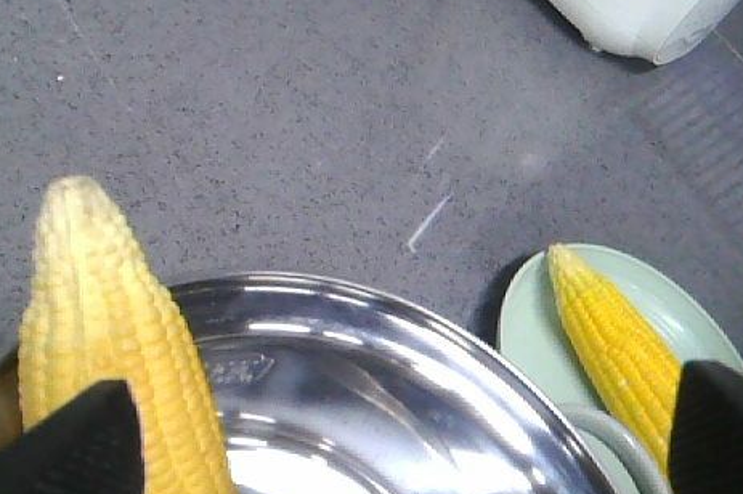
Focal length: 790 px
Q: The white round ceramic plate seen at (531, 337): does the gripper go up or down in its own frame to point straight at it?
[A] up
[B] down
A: B
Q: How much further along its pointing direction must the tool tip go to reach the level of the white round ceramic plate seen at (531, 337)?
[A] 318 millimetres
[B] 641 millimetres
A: A
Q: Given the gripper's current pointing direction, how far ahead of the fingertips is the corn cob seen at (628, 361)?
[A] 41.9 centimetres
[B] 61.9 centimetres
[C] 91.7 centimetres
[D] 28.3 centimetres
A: D
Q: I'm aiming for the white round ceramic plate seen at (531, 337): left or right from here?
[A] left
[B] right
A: B
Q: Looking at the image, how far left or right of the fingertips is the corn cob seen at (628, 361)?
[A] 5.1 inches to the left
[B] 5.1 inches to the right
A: B
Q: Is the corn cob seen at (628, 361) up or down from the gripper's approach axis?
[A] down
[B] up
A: A
